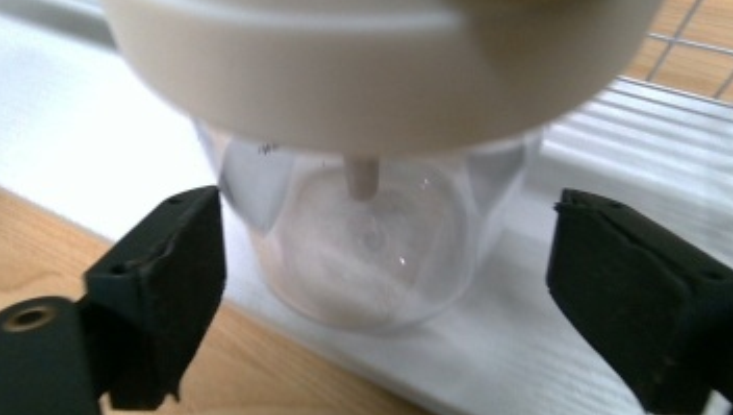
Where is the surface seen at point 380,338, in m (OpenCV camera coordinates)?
(0.004, 0.037, 0.130)

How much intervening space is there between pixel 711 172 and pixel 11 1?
33.8 cm

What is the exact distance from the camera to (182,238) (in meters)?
0.075

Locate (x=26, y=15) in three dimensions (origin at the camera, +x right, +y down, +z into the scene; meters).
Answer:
(-0.178, -0.100, 0.226)

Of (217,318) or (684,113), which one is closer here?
(217,318)

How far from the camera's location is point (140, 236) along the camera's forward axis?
0.074 metres

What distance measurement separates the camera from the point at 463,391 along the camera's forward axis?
12.1 centimetres

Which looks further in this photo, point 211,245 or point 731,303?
point 211,245

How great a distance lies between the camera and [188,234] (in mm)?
77

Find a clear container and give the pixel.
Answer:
[367, 253]

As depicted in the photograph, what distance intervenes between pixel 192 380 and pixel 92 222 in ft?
0.215

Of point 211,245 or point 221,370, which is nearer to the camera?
point 211,245

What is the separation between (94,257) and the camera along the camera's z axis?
0.532ft

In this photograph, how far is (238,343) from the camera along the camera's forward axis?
0.145 meters

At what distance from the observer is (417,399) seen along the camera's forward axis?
0.423 feet

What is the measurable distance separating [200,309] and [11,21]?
0.237m

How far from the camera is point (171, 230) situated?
7.5 centimetres

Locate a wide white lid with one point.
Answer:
(367, 44)

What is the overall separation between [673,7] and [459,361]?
239mm
